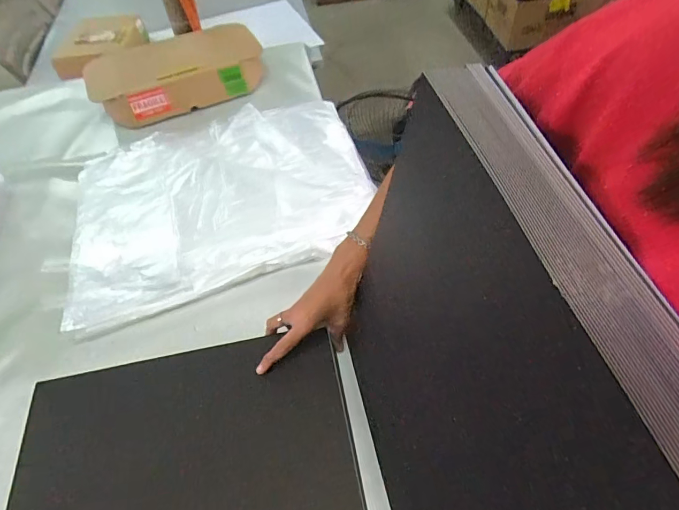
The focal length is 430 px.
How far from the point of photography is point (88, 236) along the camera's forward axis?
70.1cm

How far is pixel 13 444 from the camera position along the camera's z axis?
514 mm

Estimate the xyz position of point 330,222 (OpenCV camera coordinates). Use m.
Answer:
(-0.015, -0.052, 0.678)

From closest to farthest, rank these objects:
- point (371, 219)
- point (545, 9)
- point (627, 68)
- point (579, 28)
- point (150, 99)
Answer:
point (627, 68)
point (579, 28)
point (371, 219)
point (150, 99)
point (545, 9)

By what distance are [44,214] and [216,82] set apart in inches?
16.71

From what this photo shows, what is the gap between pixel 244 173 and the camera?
0.76 m

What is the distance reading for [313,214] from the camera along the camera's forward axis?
0.68 m

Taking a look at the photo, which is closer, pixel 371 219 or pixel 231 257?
pixel 371 219

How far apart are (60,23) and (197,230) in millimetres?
810

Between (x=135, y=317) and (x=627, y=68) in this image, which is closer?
(x=627, y=68)

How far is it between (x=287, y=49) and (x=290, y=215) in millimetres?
513

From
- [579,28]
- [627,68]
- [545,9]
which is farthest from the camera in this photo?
[545,9]

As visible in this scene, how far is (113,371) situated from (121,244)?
0.762 ft

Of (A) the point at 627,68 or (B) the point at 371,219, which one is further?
(B) the point at 371,219

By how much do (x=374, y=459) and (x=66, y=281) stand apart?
526 mm

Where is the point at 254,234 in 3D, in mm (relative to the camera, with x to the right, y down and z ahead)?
(-134, -32, 671)

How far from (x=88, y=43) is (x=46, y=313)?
2.766 feet

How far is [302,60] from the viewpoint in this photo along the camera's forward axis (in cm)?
100.5

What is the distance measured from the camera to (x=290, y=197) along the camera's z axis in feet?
2.34

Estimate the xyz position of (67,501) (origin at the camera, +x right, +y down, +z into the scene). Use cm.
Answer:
(-30.6, 27.6, 47.8)

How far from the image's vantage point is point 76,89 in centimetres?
104.9

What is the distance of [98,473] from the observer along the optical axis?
49.5cm

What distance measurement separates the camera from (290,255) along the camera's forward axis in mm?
650
